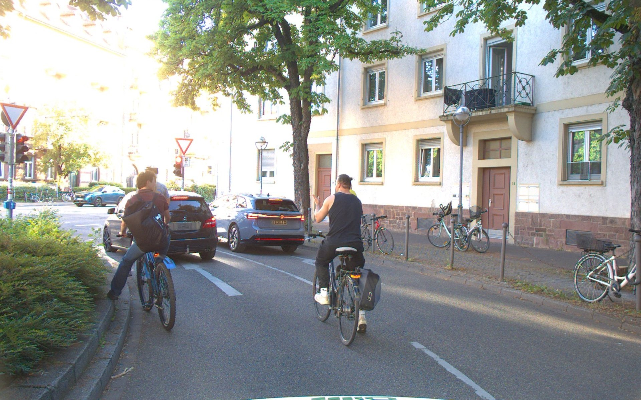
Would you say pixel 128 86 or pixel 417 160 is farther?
pixel 128 86

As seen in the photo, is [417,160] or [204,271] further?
[417,160]

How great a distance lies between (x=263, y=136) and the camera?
27027 mm

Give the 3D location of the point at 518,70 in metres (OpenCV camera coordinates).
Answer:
(5.94, -3.72, 16.61)

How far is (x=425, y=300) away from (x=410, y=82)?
543 inches

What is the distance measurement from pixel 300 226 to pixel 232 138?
49.6 feet

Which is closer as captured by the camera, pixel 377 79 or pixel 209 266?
pixel 209 266

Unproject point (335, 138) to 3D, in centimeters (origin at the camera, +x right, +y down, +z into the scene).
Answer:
(41, -247, 2390)

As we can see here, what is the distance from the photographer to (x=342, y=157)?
23547 millimetres

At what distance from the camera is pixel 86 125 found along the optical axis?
161ft

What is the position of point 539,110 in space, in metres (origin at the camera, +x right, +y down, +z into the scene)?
(6.29, -2.42, 15.87)

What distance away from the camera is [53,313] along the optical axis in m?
4.43

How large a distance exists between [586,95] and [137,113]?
56514 mm

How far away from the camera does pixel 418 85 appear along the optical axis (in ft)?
66.8

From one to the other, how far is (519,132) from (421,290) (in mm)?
8601

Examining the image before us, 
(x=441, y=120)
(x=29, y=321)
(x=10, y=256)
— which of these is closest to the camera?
(x=29, y=321)

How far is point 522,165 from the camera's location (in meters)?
16.4

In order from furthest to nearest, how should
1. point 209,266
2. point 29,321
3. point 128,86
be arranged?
point 128,86 > point 209,266 > point 29,321

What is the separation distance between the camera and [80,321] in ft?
15.4

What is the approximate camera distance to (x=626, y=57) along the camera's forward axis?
809 centimetres

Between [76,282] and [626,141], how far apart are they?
9379 mm

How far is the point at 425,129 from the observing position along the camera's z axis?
20006 mm

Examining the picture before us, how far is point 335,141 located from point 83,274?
729 inches
